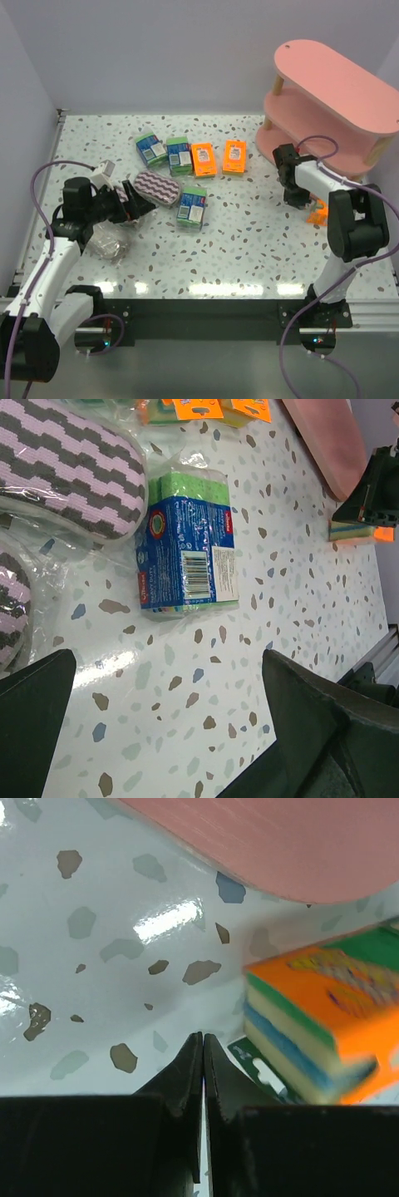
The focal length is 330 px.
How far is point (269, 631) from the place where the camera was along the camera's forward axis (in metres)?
0.447

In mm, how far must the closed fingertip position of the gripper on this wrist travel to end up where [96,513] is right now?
130

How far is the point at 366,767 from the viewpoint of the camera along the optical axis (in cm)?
6.7

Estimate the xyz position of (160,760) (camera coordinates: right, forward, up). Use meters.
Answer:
(-0.038, 0.309, -0.157)

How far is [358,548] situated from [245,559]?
1.242 ft

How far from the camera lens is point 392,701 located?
520mm

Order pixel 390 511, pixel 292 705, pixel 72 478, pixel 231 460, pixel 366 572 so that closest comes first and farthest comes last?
pixel 292 705, pixel 72 478, pixel 231 460, pixel 390 511, pixel 366 572

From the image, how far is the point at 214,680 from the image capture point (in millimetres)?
367

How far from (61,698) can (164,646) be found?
0.641ft

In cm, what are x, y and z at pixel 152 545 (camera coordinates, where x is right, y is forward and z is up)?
(-4.2, 28.5, 4.7)

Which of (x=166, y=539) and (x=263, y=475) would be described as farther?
(x=263, y=475)

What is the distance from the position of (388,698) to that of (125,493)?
52.3cm

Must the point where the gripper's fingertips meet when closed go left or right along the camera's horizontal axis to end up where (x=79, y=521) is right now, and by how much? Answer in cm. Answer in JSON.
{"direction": "left", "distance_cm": 6.8}

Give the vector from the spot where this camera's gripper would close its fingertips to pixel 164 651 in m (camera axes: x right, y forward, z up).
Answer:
(-0.020, 0.176, -0.028)

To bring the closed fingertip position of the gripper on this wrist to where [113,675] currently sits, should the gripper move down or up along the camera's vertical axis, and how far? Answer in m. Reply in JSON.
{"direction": "down", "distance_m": 0.042}

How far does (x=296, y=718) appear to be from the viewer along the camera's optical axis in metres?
0.106

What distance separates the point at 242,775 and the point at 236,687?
0.104m

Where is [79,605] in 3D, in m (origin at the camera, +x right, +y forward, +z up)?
(-0.101, 0.266, -0.006)

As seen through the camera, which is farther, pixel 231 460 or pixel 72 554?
pixel 231 460

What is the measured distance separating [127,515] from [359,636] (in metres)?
0.569

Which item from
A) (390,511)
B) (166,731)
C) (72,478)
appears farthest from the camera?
(390,511)

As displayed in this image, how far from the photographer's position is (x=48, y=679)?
11.6cm

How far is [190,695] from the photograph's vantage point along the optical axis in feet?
1.124

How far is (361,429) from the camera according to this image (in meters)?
0.738

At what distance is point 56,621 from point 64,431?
0.138 meters

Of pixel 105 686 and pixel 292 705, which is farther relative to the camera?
pixel 105 686

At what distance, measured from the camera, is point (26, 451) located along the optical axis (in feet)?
0.632
